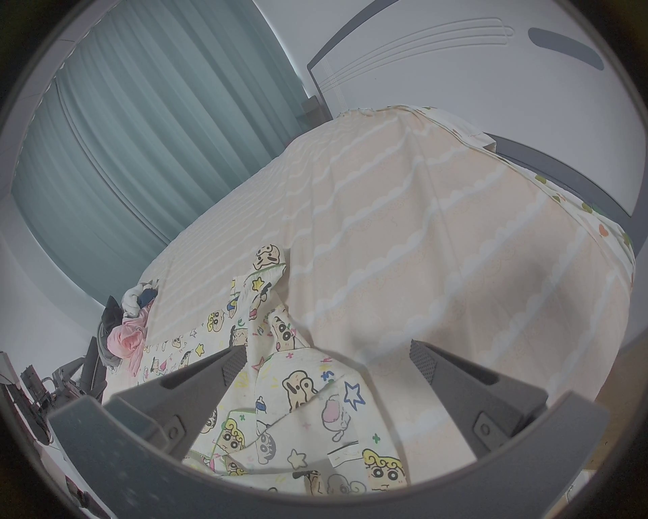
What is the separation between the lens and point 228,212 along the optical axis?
72.5 centimetres

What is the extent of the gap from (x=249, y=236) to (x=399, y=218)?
1.225 feet

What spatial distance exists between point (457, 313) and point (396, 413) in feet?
0.332

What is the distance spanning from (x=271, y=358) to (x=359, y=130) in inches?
17.68

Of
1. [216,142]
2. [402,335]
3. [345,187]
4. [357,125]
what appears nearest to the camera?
[402,335]

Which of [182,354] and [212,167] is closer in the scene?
[182,354]

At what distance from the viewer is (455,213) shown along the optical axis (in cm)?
17.3

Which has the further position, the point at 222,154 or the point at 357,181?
the point at 222,154

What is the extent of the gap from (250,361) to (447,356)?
0.206 meters

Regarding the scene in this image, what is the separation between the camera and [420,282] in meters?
0.166

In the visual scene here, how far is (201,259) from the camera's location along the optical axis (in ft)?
1.735

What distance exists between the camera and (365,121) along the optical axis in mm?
369

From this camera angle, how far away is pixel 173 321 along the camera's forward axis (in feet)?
1.218

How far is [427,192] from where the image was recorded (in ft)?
0.635

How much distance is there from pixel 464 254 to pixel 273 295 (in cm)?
24.7

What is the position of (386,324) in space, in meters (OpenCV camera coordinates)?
(0.062, 0.064, 0.162)

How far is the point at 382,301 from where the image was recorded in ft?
0.575

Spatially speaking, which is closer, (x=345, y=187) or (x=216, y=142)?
(x=345, y=187)

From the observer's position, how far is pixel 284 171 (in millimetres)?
570

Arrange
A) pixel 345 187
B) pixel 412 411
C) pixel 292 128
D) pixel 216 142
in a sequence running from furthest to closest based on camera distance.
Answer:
pixel 292 128, pixel 216 142, pixel 345 187, pixel 412 411

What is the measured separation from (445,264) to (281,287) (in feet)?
0.727

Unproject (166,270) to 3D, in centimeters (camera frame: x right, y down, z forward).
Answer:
(-79.7, 5.8, 69.5)

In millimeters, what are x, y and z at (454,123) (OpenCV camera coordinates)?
(262, -272, 242)
